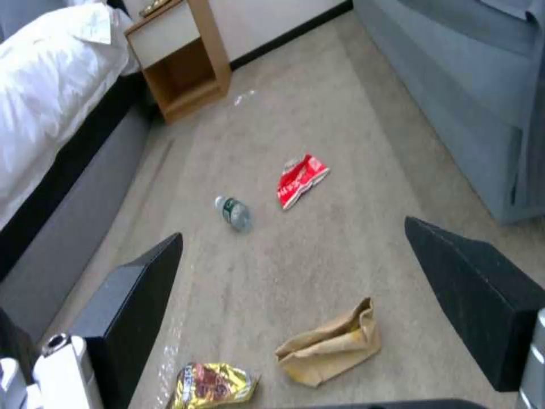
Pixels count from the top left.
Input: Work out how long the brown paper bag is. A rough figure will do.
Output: 166 mm
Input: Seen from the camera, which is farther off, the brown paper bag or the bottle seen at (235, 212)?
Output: the bottle
